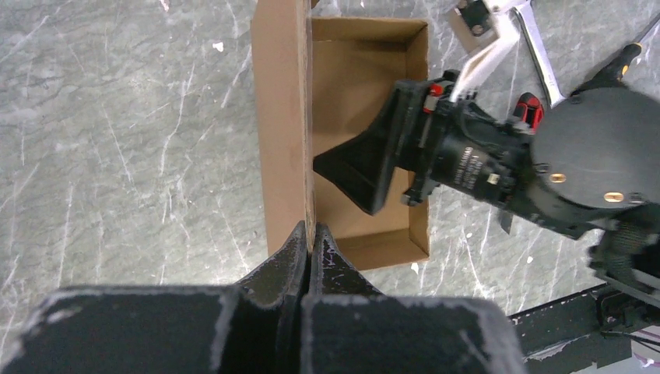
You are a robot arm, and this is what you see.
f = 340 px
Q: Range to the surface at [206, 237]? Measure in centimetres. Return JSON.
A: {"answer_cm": 39.8}
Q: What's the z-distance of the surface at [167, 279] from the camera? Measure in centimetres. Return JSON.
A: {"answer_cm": 39.3}
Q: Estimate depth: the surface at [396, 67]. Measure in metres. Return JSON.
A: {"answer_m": 0.410}
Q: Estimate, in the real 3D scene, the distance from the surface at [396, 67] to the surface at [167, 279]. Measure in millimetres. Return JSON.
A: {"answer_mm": 373}
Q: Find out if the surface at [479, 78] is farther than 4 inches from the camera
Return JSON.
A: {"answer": true}
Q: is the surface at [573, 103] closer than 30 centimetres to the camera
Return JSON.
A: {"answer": true}
